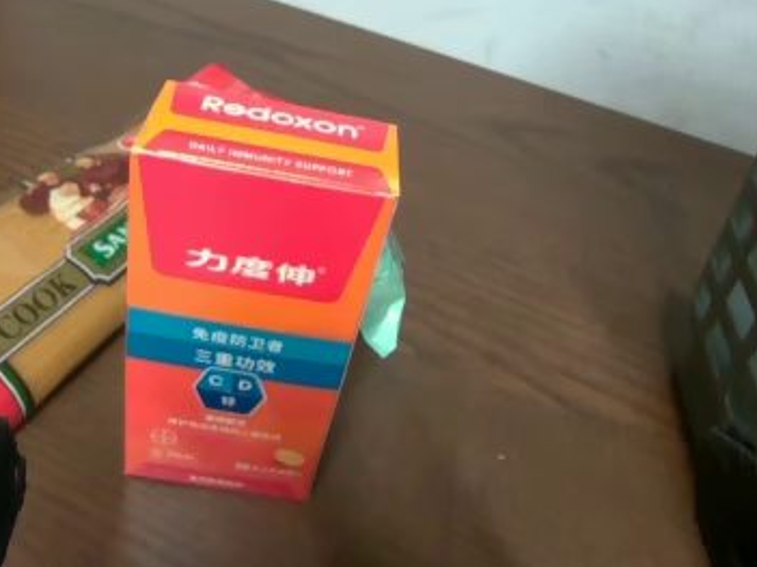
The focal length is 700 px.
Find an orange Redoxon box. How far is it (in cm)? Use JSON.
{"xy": [264, 184], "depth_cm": 17.6}
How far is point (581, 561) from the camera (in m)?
0.27
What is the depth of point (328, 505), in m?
0.26
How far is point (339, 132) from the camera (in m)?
0.20
